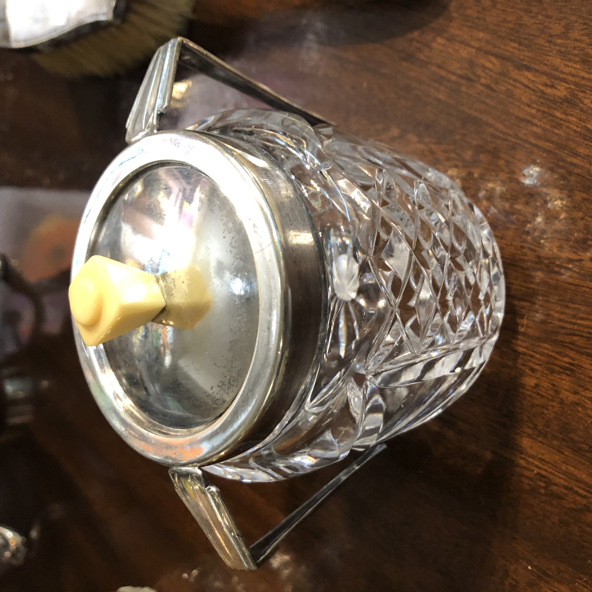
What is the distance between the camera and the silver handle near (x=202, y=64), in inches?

~9.7 inches

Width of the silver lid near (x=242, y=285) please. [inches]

~3.7 inches

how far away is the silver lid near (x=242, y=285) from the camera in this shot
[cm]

~18.8 centimetres

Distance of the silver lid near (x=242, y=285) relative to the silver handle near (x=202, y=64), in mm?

~102 millimetres

